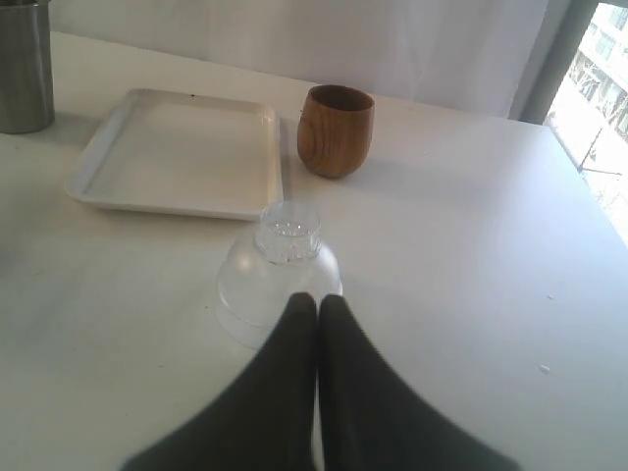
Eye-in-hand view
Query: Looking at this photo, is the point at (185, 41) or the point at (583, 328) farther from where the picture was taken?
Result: The point at (185, 41).
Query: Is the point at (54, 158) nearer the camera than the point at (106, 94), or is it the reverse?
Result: The point at (54, 158).
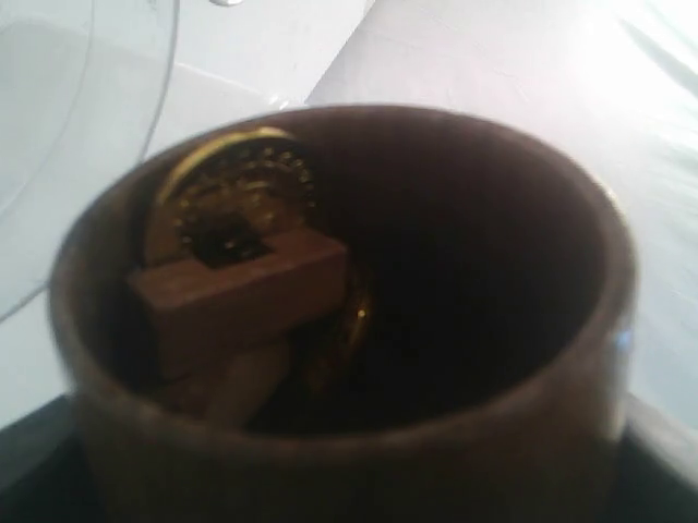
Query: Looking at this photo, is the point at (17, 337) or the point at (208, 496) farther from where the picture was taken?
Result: The point at (17, 337).
